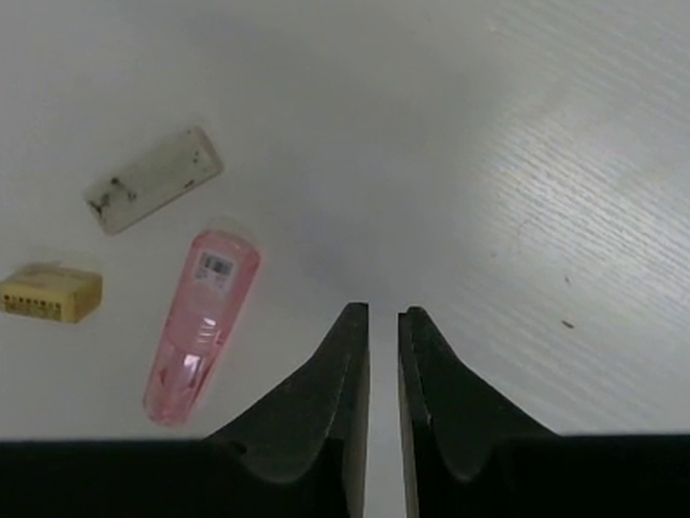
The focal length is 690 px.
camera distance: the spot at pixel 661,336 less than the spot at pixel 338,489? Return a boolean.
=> false
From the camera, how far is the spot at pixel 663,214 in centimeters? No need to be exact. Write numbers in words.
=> twenty-five centimetres
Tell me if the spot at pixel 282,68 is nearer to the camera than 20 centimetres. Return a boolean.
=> false
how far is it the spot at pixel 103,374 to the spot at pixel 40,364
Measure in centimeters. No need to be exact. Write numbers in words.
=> three centimetres
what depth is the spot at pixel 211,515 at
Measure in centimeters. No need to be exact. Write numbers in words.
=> four centimetres
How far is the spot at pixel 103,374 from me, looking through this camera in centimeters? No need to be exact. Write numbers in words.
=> thirty centimetres
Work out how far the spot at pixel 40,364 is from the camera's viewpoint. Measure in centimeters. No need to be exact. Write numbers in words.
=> thirty-one centimetres
